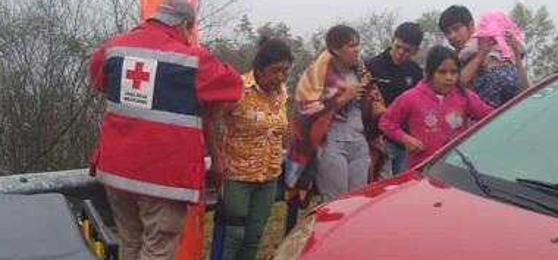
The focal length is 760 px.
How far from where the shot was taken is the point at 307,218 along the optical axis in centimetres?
333

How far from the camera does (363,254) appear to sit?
2721 millimetres

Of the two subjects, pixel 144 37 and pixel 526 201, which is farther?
pixel 144 37

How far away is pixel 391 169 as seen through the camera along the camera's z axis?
547 centimetres

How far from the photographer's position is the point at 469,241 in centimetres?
267

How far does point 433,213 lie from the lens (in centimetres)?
294

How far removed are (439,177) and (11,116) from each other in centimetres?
523

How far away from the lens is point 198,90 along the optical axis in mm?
3760

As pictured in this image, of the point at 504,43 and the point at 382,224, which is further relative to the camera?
the point at 504,43

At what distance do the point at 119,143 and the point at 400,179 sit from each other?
1398 mm

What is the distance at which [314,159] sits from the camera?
4.65 meters

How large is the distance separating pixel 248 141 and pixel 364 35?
817cm

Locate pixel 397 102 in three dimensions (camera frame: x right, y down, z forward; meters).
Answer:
(0.72, -0.17, 4.65)

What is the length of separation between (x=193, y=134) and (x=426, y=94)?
1579 mm

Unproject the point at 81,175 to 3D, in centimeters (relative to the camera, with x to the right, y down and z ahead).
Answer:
(-122, 28, 470)

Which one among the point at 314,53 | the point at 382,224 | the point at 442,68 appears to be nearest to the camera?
the point at 382,224

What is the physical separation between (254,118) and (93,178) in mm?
1097

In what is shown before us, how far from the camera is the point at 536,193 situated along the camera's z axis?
301 cm

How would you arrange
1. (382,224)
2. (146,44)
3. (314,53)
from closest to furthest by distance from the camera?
1. (382,224)
2. (146,44)
3. (314,53)

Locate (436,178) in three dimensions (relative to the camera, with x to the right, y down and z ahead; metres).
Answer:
(0.70, 0.22, 3.38)

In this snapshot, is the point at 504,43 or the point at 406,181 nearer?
the point at 406,181

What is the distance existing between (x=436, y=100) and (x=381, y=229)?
1.94 meters

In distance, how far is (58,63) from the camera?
7451mm
